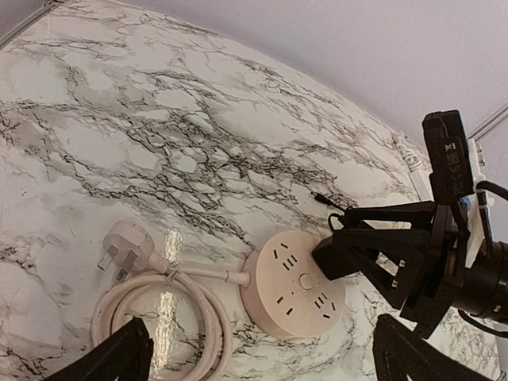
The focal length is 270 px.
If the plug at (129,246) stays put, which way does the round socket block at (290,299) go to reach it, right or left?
Left.
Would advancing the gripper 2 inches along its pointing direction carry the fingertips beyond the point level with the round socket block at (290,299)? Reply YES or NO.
NO.
